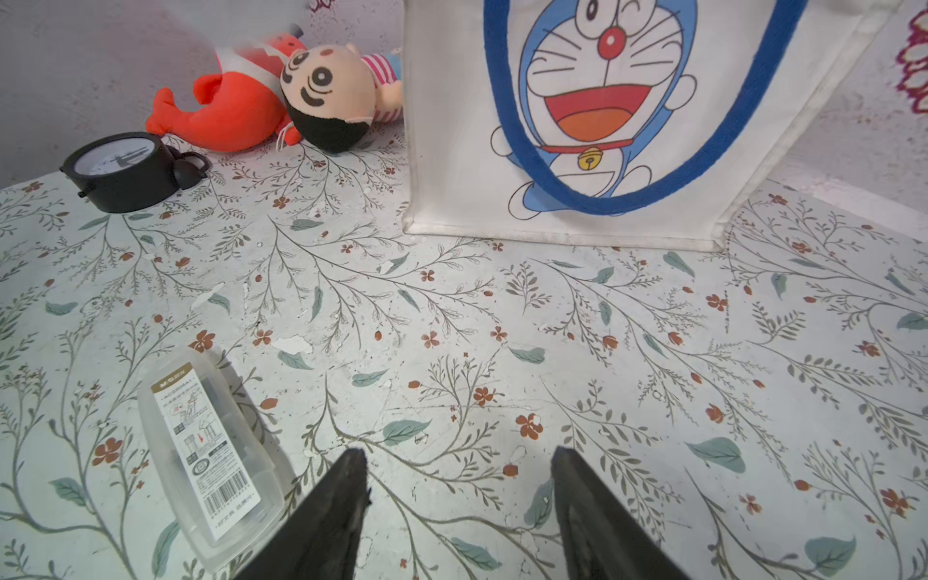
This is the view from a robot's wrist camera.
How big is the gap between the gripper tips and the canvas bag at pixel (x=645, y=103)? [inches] I estimate 10.7 in.
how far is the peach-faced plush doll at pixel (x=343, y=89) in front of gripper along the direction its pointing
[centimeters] Looks like 34.9 cm.
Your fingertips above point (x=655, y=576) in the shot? Yes.
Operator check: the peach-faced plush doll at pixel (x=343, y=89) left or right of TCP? Going by the photo, left.
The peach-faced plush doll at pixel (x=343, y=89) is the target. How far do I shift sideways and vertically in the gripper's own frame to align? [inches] It's 5.2 in left and 4.2 in up in the gripper's frame.
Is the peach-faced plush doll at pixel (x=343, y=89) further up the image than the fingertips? Yes.
